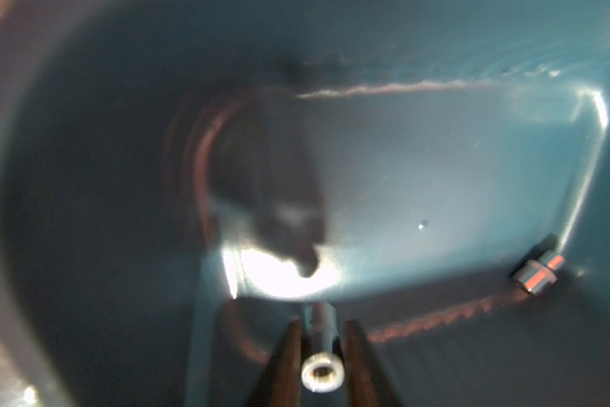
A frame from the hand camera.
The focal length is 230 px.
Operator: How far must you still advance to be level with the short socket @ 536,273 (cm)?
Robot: 5.1 centimetres
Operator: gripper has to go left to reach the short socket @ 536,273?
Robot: no
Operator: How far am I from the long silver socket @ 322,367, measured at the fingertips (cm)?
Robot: 1.2 centimetres
